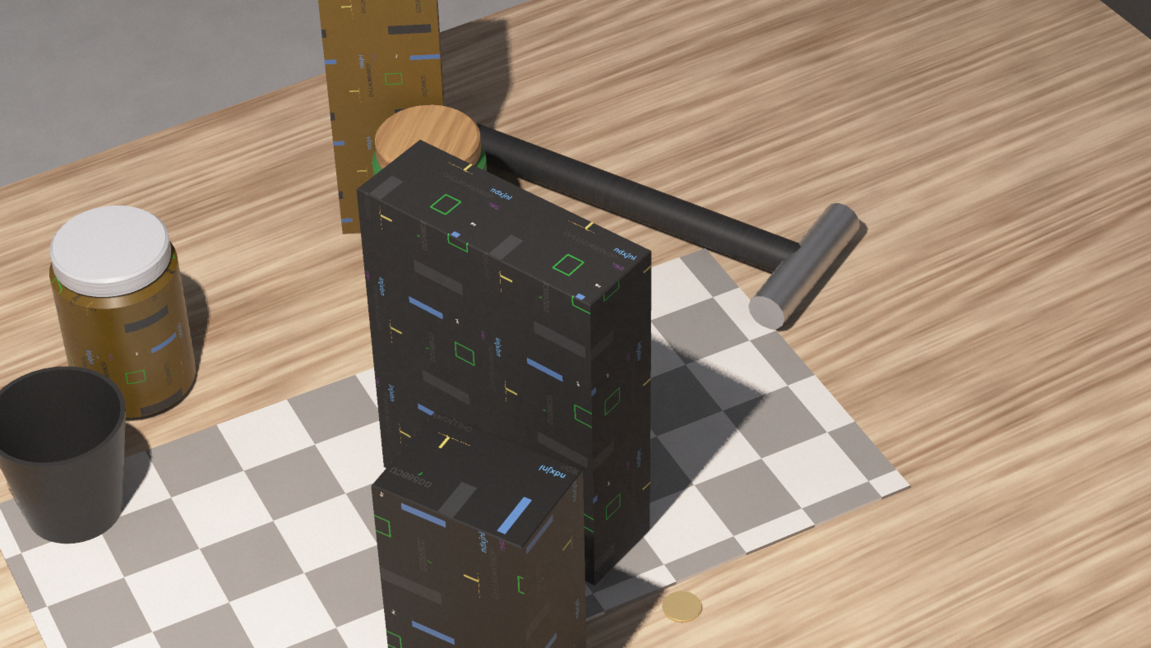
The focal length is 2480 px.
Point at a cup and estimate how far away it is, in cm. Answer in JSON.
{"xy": [59, 432], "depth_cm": 153.0}
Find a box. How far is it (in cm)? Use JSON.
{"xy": [512, 330], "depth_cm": 138.2}
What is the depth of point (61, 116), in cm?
307.9
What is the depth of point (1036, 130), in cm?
179.6
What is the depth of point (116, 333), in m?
1.53
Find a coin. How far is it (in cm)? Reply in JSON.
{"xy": [681, 606], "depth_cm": 146.7}
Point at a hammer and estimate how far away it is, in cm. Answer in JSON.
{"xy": [691, 222], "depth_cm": 168.9}
